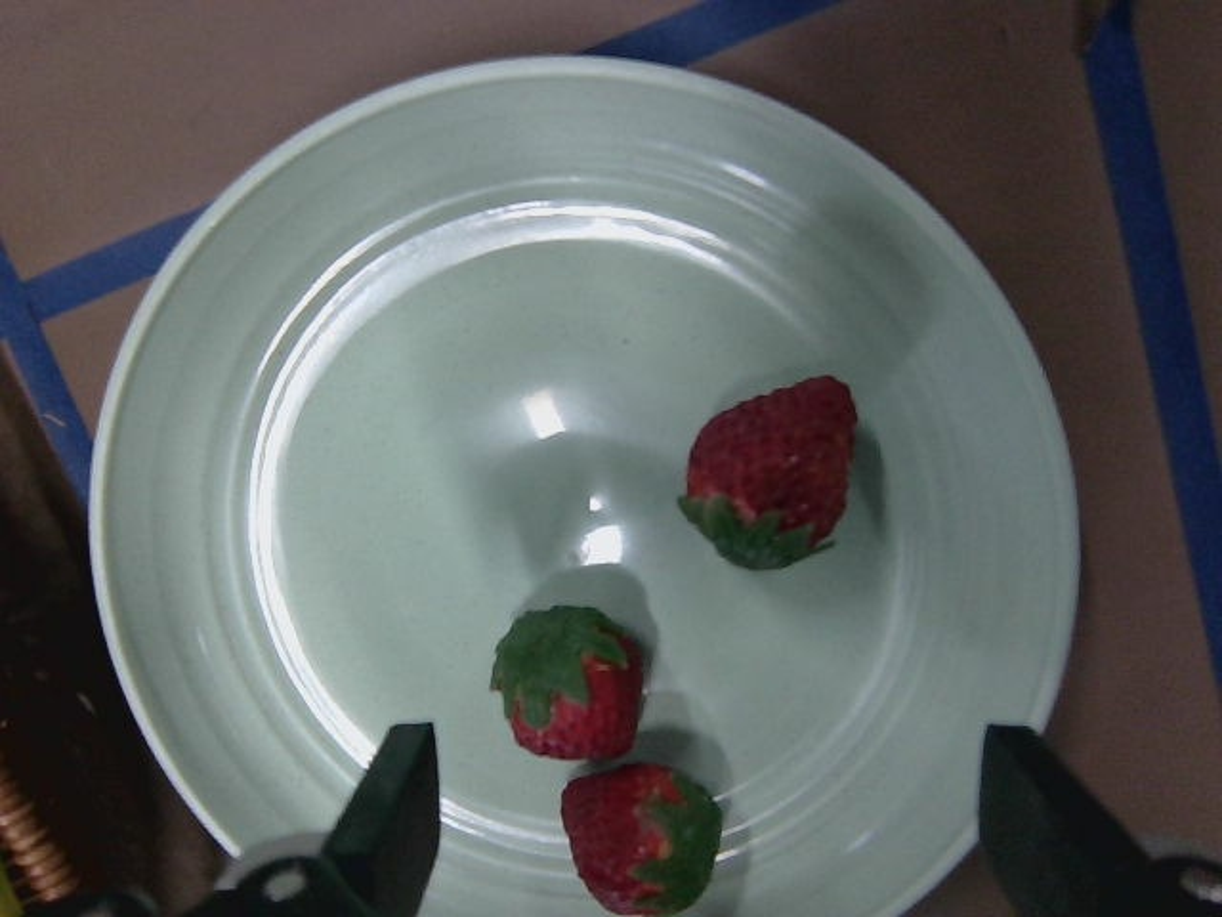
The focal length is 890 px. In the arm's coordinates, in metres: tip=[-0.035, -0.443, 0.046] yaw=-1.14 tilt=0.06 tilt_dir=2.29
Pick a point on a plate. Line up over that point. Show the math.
Plate: at (426, 363)
Where the gripper would land: (683, 686)
Gap right in the image ≈ -0.055 m
Gap up in the image ≈ 0.075 m
Image right, in the arm's axes = (cos(yaw), sin(yaw)) = (cos(-1.14), sin(-1.14)) = (0.418, -0.909)
Image up, in the arm's axes = (-sin(yaw), cos(yaw)) = (0.909, 0.418)
Move = gap right · image right + gap up · image up = -0.055 · (0.418, -0.909) + 0.075 · (0.909, 0.418) = (0.045, 0.081) m
Goal = tip + move = (-0.035, -0.443) + (0.045, 0.081) = (0.010, -0.362) m
Length of the move = √(0.045² + 0.081²) = 0.093 m
Lined up before moving (within 0.02 m)? 0.093 ≥ 0.02, so no
